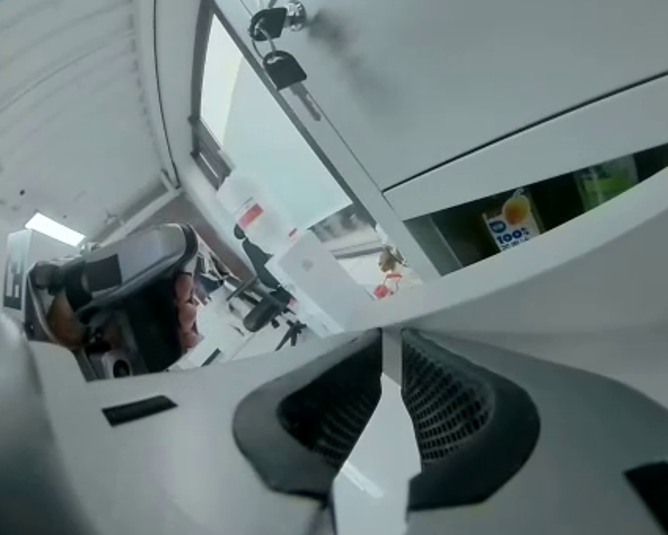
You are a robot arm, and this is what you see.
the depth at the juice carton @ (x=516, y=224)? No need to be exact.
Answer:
20 cm
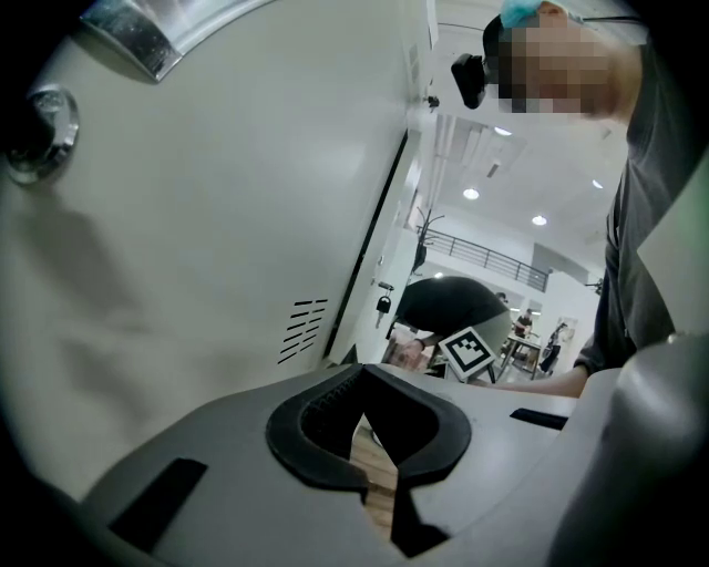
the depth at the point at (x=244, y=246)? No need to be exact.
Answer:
7 cm
